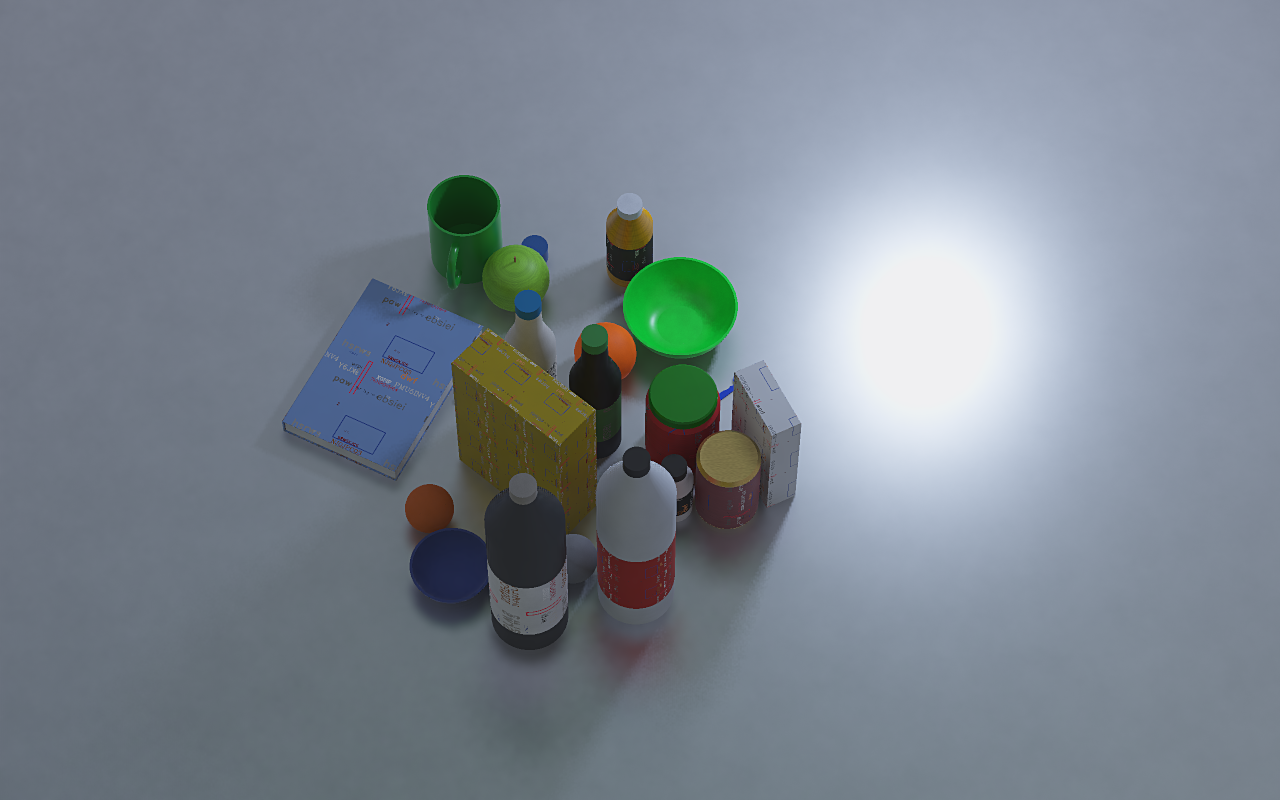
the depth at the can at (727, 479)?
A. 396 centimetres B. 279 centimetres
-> A.
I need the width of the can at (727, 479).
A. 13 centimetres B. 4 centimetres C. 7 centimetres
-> C.
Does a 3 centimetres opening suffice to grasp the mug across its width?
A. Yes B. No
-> B.
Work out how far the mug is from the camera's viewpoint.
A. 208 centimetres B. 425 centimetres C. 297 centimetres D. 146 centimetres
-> B.
